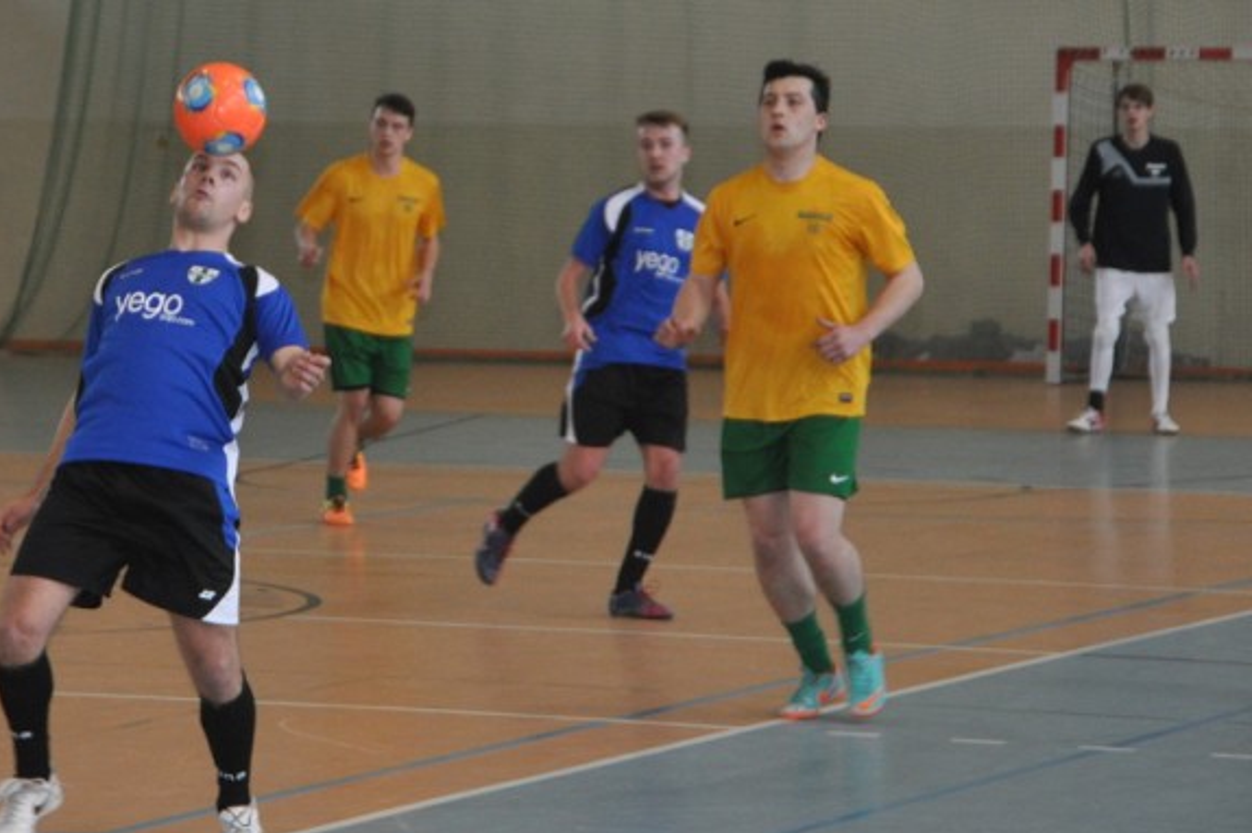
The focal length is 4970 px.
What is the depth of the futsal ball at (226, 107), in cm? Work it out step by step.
Opposite edges: (172, 106), (268, 106)
Actual size ~ 23.1 cm
Apparent size = 268 - 172 = 96 px
Depth = focal length * actual size / apparent size = 4970 * 23.1 / 96 = 1195.9 cm
